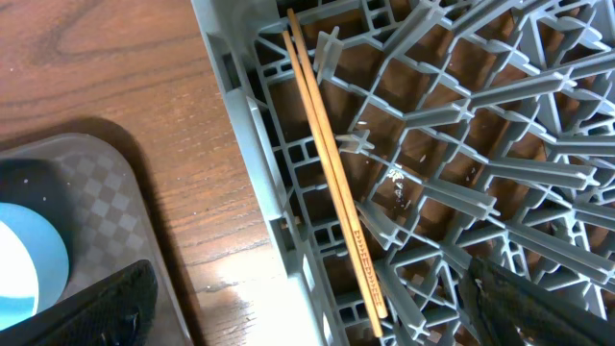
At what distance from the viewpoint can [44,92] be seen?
0.815 feet

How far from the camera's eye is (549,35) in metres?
0.24

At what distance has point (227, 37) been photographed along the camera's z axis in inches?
6.33

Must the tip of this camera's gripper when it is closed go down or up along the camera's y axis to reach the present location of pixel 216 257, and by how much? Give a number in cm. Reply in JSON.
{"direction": "down", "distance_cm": 3.7}

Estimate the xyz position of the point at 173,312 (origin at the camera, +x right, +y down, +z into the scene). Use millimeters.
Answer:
(-111, 119, 262)

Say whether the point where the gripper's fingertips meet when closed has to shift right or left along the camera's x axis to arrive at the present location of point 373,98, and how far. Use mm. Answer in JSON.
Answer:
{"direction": "right", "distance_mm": 49}

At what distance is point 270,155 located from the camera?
0.18 metres

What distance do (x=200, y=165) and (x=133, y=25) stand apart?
12.2 cm

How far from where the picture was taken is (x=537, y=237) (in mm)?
216

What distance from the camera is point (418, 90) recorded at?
0.806ft

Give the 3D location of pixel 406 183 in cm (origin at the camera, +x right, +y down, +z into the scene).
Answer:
(8.3, 0.9, 25.3)

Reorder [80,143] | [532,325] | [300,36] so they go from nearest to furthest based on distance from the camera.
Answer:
[532,325]
[300,36]
[80,143]

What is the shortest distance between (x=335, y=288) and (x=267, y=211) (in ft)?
0.45

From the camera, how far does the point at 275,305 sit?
26.4 cm

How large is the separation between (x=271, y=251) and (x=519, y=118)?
0.705 ft

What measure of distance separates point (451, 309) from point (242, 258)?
0.571 ft

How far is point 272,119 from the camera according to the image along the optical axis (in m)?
0.23

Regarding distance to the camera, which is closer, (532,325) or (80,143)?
(532,325)

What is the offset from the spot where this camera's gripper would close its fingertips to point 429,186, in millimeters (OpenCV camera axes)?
(90, -24, 129)

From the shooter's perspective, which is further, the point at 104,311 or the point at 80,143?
the point at 80,143

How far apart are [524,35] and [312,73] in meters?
0.16

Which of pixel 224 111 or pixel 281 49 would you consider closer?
pixel 281 49

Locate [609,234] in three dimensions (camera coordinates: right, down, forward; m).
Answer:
(0.246, 0.050, 0.250)

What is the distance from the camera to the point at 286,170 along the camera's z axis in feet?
0.78

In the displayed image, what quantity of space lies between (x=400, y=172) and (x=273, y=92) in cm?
11.5

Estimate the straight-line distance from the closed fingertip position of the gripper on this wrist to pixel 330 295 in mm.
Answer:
157

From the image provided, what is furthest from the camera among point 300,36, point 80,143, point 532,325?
point 80,143
